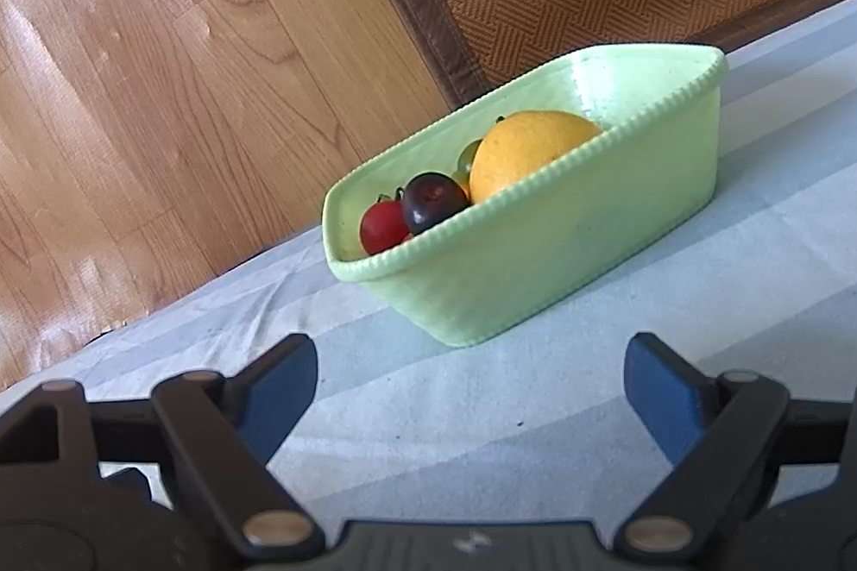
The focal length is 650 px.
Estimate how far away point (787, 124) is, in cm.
26.9
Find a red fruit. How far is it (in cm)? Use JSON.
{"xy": [384, 224], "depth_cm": 28.6}
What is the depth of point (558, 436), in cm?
17.6
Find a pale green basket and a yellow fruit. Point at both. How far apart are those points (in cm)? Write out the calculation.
Pale green basket: pixel (518, 251), depth ≈ 22.0 cm
Yellow fruit: pixel (523, 142), depth ≈ 23.2 cm
Gap in the image plane ≈ 3.8 cm
Depth gap = 23.2 - 22.0 = 1.2 cm
Distance = √(gap in the image plane² + depth gap²) = √(3.8² + 1.2²) = 4.0 cm
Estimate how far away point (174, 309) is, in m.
0.54
